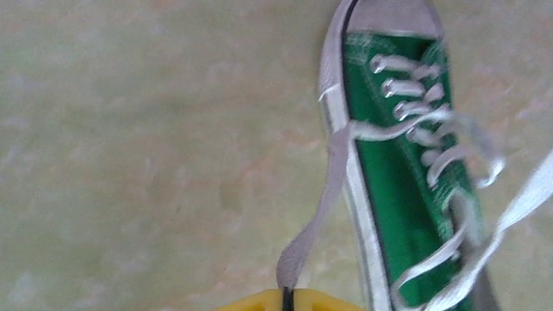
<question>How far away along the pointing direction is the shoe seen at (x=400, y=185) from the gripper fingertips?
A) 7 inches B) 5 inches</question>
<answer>B)</answer>
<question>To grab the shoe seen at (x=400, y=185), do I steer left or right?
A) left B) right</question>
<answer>B)</answer>
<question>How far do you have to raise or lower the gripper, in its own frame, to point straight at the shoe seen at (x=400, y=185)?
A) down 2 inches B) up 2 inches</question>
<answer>A)</answer>
